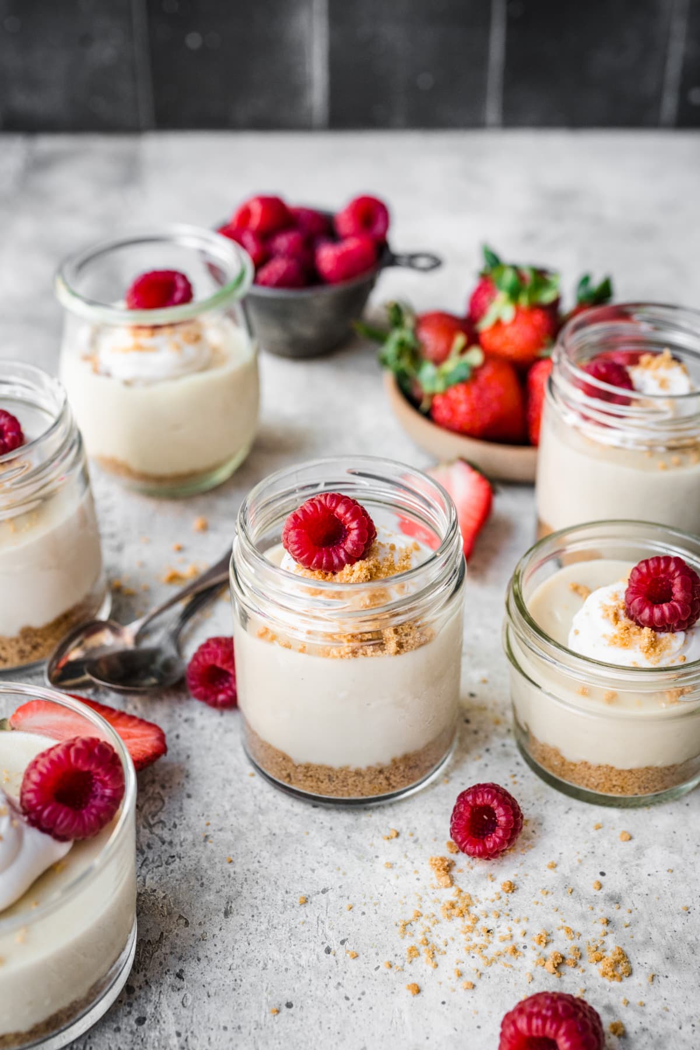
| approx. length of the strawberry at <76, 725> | 1.6 inches. |
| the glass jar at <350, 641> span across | 2.4 inches. |
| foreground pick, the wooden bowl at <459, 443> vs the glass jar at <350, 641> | The glass jar. |
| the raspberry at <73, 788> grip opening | 0.9 inches. |
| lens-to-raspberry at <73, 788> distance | 16.3 inches. |
